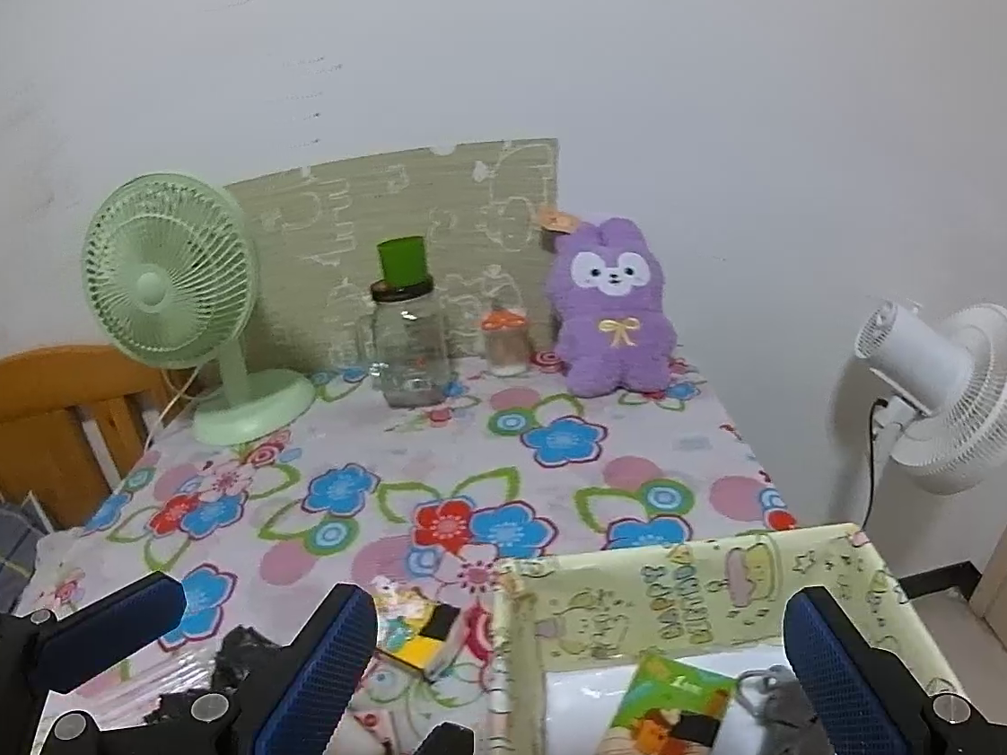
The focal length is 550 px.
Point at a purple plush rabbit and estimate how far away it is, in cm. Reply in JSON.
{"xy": [606, 281], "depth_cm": 60.4}
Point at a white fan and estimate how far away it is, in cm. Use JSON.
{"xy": [969, 379], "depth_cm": 60.1}
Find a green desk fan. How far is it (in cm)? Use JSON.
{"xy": [171, 273], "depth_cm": 40.7}
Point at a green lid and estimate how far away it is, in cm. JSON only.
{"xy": [401, 257], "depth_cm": 53.3}
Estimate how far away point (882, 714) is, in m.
0.069
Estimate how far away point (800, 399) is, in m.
0.836
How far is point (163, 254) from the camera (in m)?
0.396
